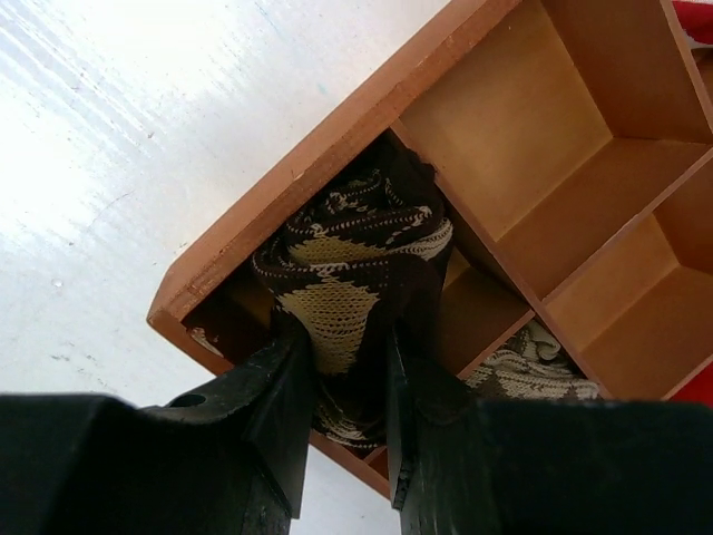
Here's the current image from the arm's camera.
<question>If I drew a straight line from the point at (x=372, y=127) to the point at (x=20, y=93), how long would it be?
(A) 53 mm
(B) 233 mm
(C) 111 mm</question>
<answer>(C) 111 mm</answer>
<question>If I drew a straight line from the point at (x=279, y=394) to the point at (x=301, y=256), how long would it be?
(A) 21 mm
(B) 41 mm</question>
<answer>(B) 41 mm</answer>
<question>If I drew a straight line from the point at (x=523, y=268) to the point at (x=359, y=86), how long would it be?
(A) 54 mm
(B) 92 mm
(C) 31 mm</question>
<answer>(B) 92 mm</answer>
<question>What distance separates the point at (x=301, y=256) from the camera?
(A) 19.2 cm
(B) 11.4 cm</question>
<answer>(B) 11.4 cm</answer>
